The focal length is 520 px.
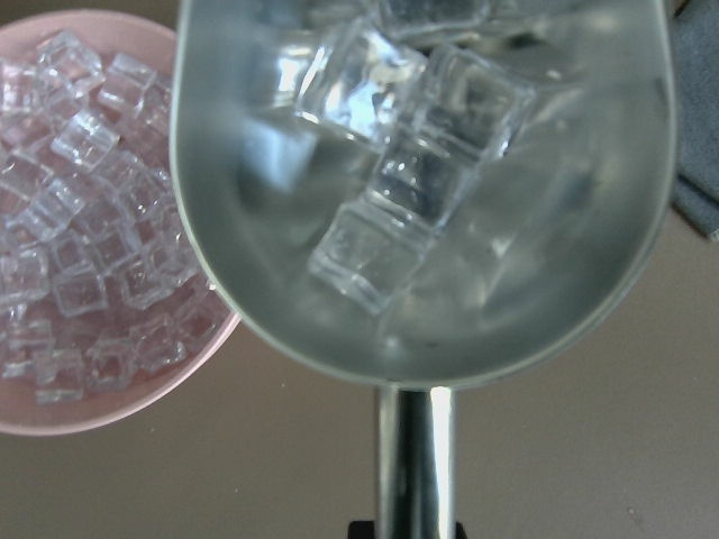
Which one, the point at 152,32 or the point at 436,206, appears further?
the point at 152,32

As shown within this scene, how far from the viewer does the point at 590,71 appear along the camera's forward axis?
12.3 centimetres

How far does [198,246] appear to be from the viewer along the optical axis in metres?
0.122

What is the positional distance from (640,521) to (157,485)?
0.939 ft

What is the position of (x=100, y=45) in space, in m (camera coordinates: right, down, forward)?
(-0.136, -0.116, 0.271)

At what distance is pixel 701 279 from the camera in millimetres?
314

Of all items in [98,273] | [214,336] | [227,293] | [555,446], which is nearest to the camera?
[227,293]

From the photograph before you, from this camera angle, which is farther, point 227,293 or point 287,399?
point 287,399

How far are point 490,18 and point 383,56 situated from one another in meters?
0.027

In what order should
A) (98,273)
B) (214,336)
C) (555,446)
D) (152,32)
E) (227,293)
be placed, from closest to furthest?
(227,293) → (214,336) → (152,32) → (98,273) → (555,446)

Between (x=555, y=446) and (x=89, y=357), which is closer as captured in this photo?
(x=89, y=357)

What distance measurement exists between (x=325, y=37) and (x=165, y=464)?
282 millimetres

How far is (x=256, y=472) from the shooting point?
1.029 feet

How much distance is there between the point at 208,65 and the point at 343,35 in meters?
0.033

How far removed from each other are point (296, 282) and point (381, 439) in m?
0.042

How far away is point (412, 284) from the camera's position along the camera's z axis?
0.122m

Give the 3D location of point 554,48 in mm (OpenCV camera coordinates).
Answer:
(46, -52, 124)

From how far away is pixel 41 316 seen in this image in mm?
275

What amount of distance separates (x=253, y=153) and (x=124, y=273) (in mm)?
191

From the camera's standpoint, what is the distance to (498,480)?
30.6 cm

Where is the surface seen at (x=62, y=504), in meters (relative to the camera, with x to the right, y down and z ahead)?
(-0.184, 0.146, 0.318)

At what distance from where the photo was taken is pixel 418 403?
3.89 inches

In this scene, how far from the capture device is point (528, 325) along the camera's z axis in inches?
4.86
